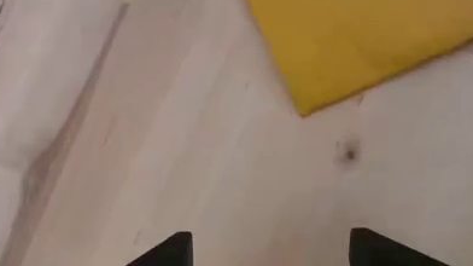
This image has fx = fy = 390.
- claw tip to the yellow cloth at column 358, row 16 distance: 12 centimeters.
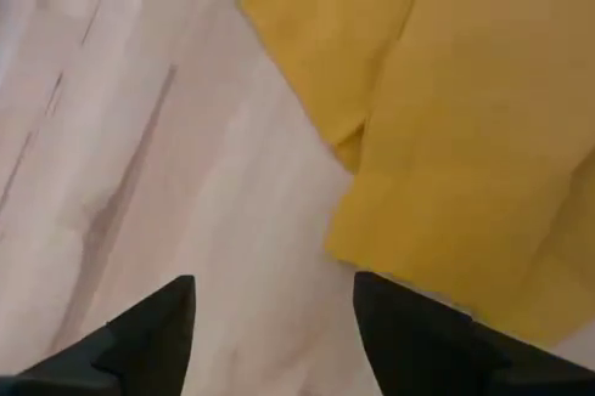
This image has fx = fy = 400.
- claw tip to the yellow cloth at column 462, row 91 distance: 13 centimeters.
